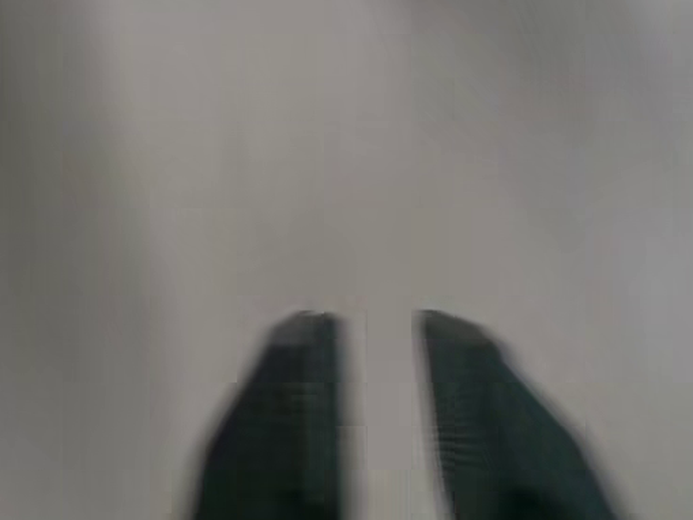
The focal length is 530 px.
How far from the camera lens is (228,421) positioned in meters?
0.066

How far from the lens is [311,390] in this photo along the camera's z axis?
71 millimetres

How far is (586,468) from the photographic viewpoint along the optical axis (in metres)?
0.065

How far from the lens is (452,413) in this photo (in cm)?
7.3

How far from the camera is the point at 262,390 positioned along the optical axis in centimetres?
6.9

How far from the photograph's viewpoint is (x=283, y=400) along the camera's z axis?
0.224 ft

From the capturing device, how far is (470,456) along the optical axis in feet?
0.224

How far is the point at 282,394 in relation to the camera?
6.9cm

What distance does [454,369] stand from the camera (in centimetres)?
7.6
